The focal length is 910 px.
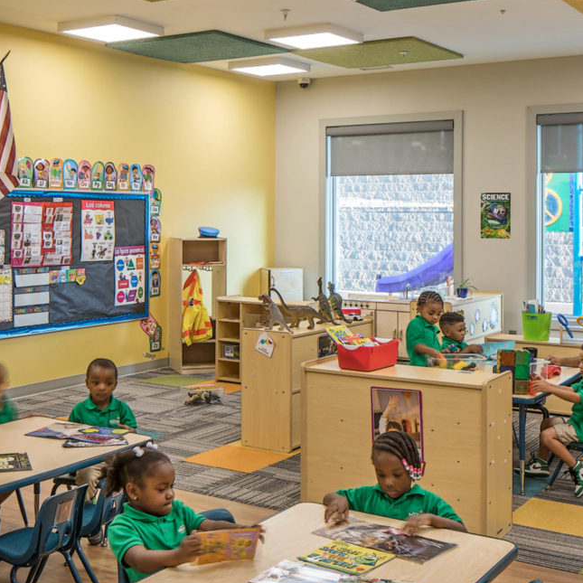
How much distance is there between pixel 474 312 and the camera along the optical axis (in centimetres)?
953

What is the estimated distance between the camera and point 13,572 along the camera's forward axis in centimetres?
370

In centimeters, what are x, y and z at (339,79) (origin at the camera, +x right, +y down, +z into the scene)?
(59, -262, 1133)

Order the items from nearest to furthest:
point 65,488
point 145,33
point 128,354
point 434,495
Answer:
point 434,495
point 65,488
point 145,33
point 128,354

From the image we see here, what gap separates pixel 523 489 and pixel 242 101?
6.83 meters

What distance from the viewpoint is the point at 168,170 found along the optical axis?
33.2ft

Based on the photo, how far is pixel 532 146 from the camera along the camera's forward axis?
10098 mm

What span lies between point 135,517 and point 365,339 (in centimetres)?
244

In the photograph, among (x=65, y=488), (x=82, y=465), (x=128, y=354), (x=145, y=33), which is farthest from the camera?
(x=128, y=354)

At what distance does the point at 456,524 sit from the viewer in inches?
120

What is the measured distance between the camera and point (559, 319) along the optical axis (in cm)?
823

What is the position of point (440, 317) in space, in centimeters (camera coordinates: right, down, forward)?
(111, 20, 682)

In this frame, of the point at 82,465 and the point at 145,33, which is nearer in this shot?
the point at 82,465

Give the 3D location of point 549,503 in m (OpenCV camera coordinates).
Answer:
(1.59, 1.32, 5.65)

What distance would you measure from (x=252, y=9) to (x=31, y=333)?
11.9 ft

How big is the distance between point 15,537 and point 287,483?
2.43 metres

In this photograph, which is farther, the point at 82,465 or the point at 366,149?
the point at 366,149

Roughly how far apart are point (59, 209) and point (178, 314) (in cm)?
193

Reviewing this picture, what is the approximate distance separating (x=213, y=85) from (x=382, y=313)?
3.35 m

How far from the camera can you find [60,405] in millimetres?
8135

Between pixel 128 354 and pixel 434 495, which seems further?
pixel 128 354

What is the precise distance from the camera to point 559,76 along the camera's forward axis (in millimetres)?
9933

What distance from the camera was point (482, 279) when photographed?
10492 mm
